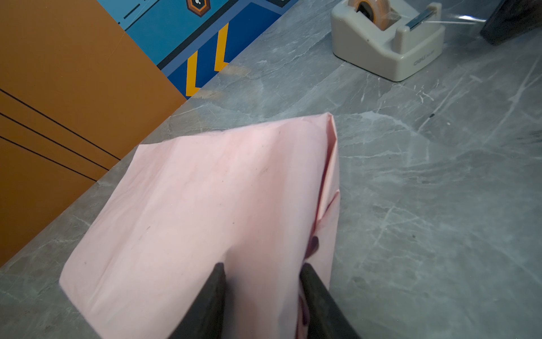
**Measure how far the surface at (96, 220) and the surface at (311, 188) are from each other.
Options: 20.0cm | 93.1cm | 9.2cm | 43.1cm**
20.0cm

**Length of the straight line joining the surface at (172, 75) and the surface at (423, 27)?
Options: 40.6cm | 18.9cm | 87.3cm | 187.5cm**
40.6cm

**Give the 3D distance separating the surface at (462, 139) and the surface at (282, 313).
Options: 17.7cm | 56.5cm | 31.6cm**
17.7cm

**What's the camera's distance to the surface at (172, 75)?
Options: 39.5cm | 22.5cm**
39.5cm

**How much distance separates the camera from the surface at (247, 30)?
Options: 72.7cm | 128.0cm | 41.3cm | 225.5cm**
41.3cm

